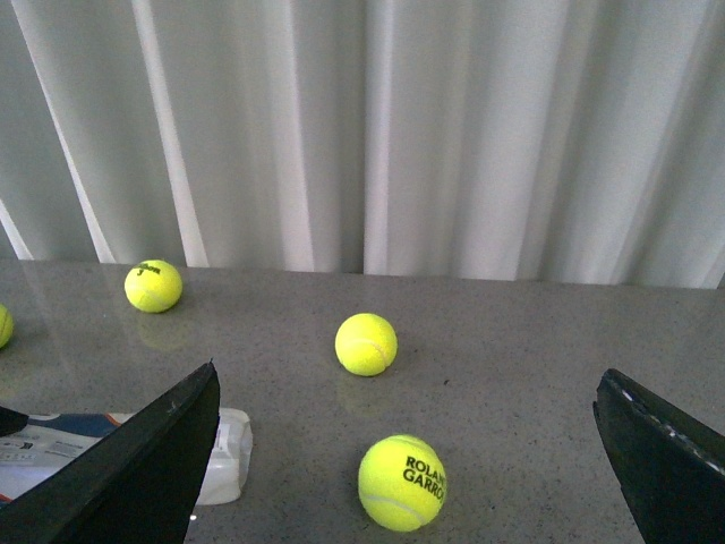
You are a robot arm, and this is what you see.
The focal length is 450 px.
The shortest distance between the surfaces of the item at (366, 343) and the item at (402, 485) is 129 millimetres.
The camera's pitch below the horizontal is 29°.
